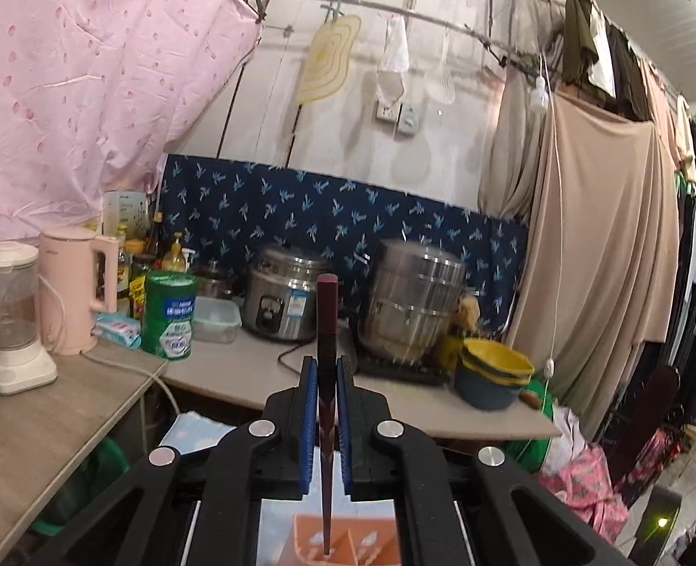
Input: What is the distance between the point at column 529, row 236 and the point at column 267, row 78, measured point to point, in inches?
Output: Looks like 47.5 in.
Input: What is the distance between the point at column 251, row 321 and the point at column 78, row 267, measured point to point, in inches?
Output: Looks like 20.5 in.
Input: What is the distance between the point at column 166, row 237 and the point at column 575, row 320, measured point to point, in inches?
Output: Looks like 64.0 in.
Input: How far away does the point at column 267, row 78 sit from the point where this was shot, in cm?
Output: 110.9 cm, roughly.
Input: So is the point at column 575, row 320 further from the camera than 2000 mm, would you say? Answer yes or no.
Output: no
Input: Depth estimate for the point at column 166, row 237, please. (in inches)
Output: Maybe 40.3 in.
